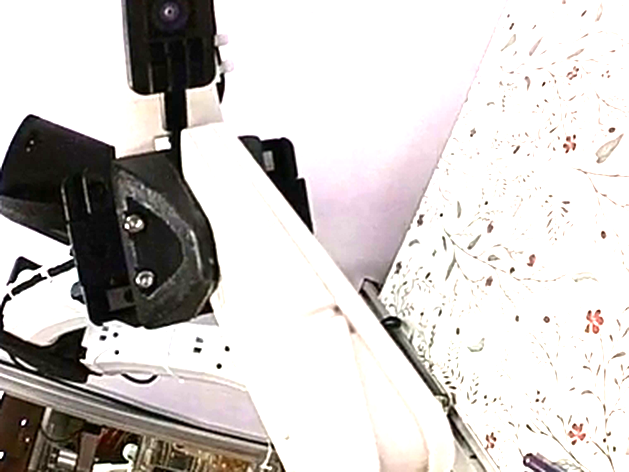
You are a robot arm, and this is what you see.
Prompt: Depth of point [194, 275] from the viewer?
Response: 159 millimetres

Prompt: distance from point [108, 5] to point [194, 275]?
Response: 564 millimetres

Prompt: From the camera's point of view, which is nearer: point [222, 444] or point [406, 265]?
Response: point [406, 265]

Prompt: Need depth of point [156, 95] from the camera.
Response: 219 millimetres

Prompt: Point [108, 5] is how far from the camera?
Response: 600 millimetres

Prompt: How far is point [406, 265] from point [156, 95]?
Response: 481 millimetres

